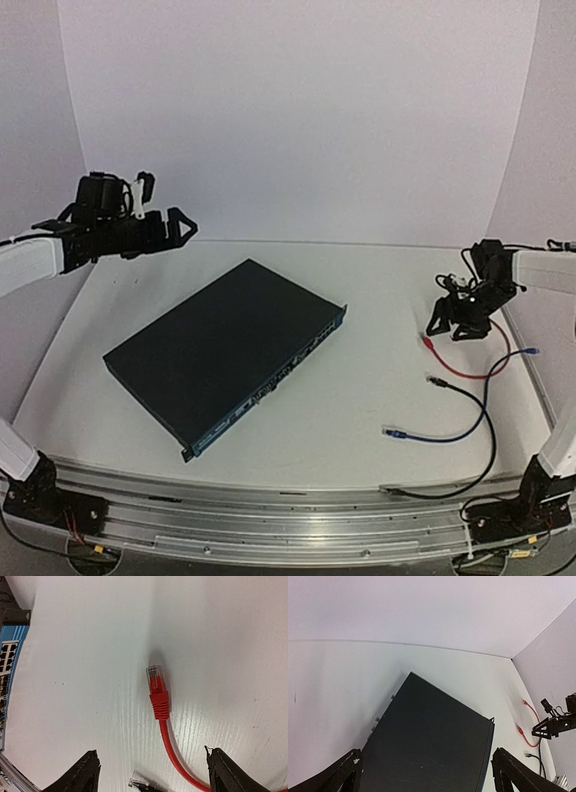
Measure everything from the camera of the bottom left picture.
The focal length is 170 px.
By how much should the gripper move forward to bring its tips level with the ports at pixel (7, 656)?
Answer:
4.5 inches.
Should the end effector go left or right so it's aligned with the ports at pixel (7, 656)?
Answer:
Left.
